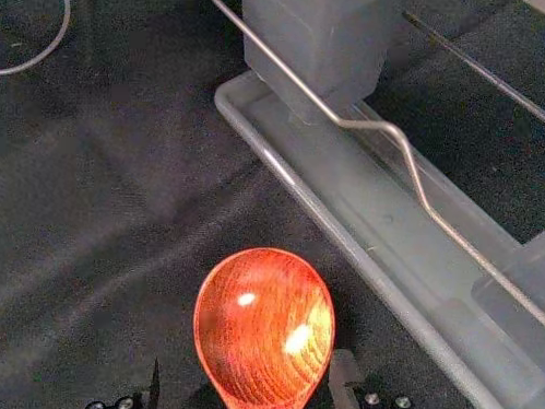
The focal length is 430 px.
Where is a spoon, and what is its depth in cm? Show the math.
Pixel: (263, 311)
Edge pixels: (197, 351), (330, 351)
Apparent span = 330 - 197 = 133 px
True span ~ 5.6 cm
Distance from the camera = focal length * true span / apparent span = 430 * 5.6 / 133 = 18.1 cm
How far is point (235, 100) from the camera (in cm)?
25.5
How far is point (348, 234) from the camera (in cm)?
20.7
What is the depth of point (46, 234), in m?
0.237
